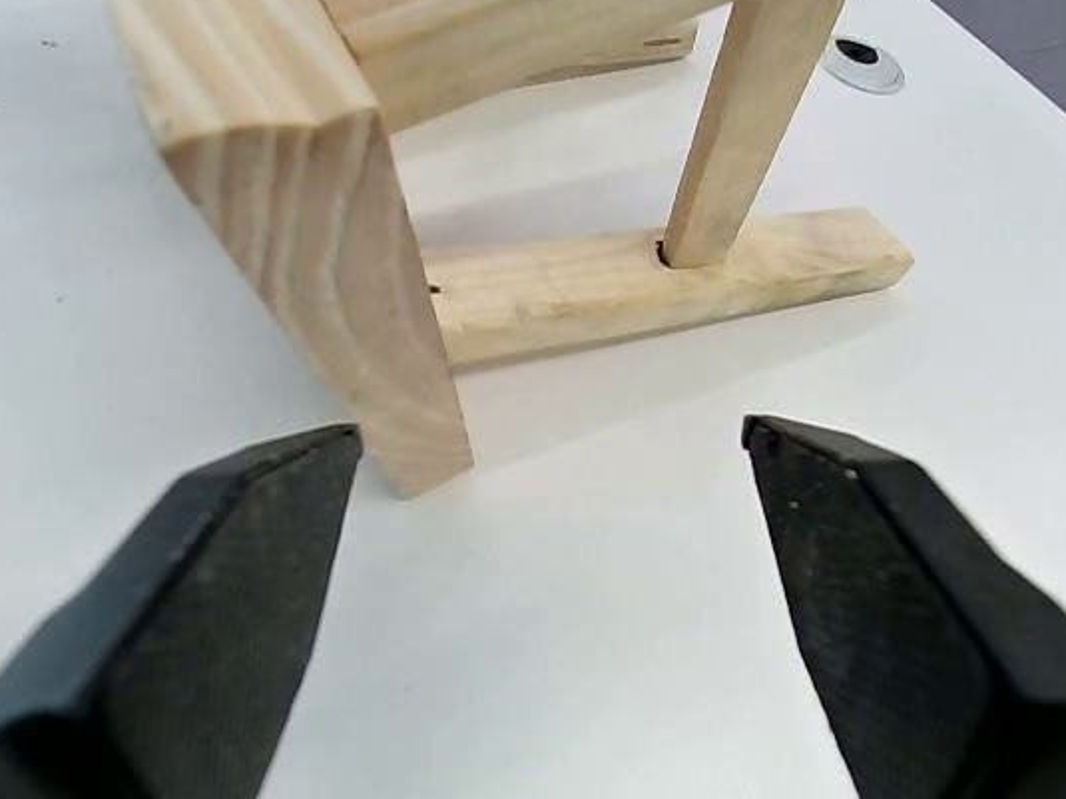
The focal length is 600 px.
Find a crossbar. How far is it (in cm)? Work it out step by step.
Location: (750, 110)
Edges: (709, 82), (789, 118)
Apparent size = sqrt((789 - 709)**2 + (118 - 82)**2) = 88 px
Physical size ~ 2.6 cm
Depth = focal length * physical size / apparent size = 600 * 2.6 / 88 = 17.7 cm
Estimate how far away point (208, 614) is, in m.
0.061
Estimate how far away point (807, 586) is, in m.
0.081
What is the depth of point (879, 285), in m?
0.254
